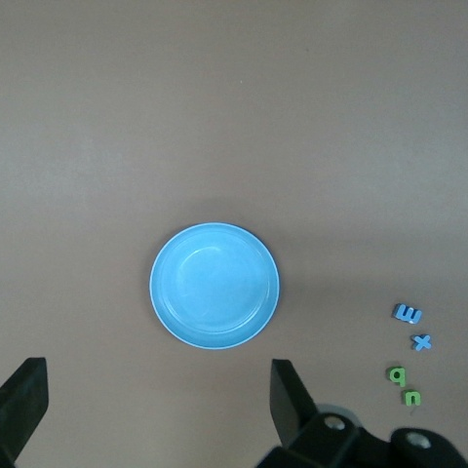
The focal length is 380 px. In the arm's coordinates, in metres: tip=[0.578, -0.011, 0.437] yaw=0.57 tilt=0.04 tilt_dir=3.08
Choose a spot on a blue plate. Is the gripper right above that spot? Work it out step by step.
Blue plate: pixel (214, 277)
Where the gripper would land: (186, 260)
Error right in the image: about 0.044 m
Error up in the image: about -0.028 m
Image right, in the arm's axes = (cos(yaw), sin(yaw)) = (cos(0.57), sin(0.57)) = (0.842, 0.540)
Image up, in the arm's axes = (-sin(yaw), cos(yaw)) = (-0.540, 0.842)
Move = error right * image right + error up * image up = 0.044 * (0.842, 0.540) + (-0.028) * (-0.540, 0.842) = (0.052, 0.000) m
Target = tip + move = (0.578, -0.011) + (0.052, 0.000) = (0.630, -0.011) m
Length of the move = sqrt(0.052^2 + 0.000^2) = 0.052 m
Lined up (within 0.02 m)? 0.052 >= 0.02, so no
